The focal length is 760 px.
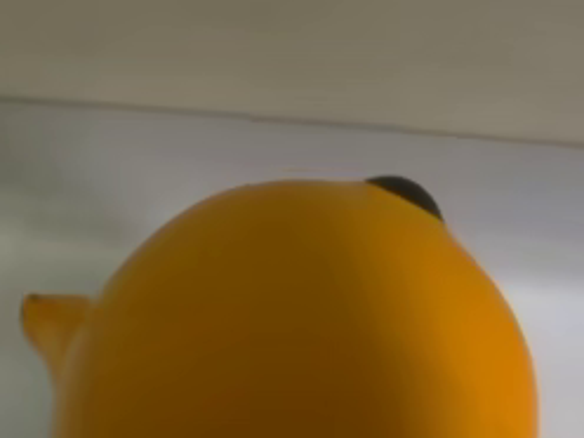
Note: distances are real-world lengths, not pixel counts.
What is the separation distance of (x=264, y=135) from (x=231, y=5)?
5.6 cm

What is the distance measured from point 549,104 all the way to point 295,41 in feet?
0.311

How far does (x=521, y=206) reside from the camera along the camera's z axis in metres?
0.285

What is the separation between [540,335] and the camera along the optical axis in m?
0.252

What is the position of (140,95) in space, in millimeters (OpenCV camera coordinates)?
(-60, -48, 303)

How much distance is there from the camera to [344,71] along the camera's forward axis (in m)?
0.284

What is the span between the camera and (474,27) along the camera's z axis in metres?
0.263

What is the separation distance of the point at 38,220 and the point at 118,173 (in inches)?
1.40

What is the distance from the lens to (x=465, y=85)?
28.3cm

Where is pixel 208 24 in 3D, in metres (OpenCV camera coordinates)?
(-0.030, -0.067, 0.273)

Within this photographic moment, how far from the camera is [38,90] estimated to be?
306 millimetres

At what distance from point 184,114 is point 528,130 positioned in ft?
0.435

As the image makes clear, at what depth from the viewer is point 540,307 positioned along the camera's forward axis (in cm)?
25.8

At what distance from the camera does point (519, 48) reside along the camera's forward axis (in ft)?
0.881

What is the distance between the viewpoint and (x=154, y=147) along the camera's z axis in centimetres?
30.1

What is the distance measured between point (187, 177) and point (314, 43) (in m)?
0.067

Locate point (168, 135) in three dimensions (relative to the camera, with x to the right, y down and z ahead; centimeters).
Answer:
(-4.9, -3.3, 30.4)

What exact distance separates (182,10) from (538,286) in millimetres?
154
